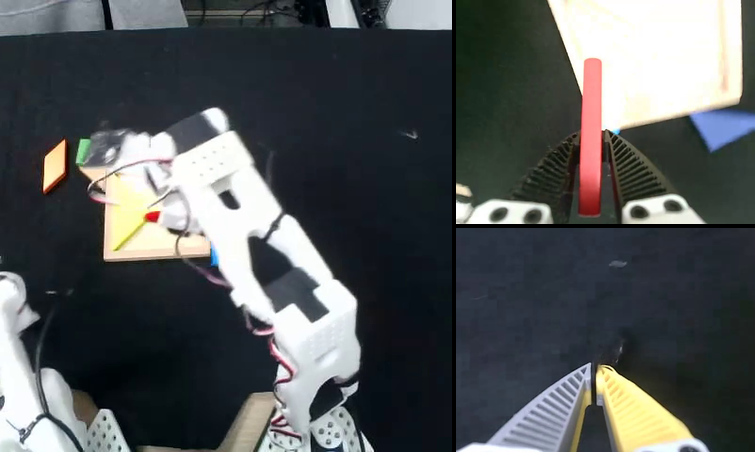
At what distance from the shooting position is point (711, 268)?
14.5 cm

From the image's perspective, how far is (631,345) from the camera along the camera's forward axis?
14.4cm

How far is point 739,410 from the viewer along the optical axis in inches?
5.71

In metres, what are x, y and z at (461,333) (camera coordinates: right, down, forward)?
(-0.080, -0.004, 0.143)

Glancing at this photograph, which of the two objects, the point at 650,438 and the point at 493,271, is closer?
the point at 650,438

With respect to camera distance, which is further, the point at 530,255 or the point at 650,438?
the point at 530,255

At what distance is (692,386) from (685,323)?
0.036 m

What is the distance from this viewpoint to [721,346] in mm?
145

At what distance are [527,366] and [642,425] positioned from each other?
7.9cm

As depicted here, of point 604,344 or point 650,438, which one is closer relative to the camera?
point 650,438

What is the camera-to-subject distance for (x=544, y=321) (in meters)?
0.143

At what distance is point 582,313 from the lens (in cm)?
14.4

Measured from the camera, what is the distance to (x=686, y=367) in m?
0.145

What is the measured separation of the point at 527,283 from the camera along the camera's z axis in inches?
5.65

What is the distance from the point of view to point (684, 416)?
0.145m

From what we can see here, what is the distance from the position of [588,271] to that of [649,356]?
0.194 ft

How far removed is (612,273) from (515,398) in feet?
0.292

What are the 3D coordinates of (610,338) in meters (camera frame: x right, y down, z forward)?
(0.003, -0.001, 0.144)

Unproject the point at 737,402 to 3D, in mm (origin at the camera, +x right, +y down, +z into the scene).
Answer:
(75, 35, 145)

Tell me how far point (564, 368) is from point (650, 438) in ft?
0.239

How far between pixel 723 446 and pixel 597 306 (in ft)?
0.346
